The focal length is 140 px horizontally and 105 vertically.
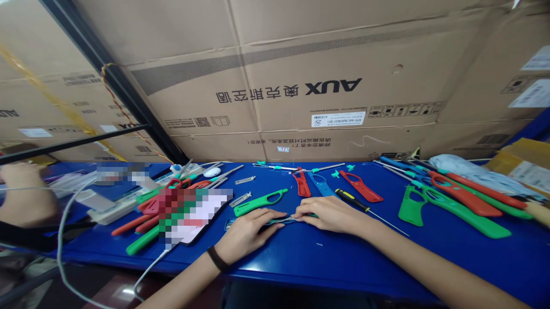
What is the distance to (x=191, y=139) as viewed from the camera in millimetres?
530

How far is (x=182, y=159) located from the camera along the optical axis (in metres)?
0.59

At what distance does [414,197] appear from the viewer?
1.109ft

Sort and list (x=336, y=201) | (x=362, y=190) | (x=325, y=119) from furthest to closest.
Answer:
(x=325, y=119), (x=362, y=190), (x=336, y=201)

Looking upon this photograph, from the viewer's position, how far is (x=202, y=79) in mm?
376

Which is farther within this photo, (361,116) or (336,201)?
(361,116)

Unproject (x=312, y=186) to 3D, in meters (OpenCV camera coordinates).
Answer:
(0.095, 0.122, 0.397)

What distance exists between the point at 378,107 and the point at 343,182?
287 millimetres

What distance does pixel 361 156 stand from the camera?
1.625 feet

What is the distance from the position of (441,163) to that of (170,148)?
92.3cm

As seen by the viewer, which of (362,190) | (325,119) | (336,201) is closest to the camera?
(336,201)

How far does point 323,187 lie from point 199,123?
0.48 metres

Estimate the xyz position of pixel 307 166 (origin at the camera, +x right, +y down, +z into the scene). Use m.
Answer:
(0.178, 0.102, 0.882)

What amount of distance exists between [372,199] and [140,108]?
77.0 centimetres

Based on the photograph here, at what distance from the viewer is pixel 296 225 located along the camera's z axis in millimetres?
283

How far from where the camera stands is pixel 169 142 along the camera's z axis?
53.0cm

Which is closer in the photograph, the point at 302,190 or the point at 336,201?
the point at 336,201

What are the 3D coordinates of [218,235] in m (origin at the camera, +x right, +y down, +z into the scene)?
(-0.125, 0.221, 0.285)

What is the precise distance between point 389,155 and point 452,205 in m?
0.23

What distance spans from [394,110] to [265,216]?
470 mm

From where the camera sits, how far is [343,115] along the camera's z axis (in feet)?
1.28

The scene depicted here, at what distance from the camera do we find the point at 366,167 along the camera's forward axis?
1.530 ft
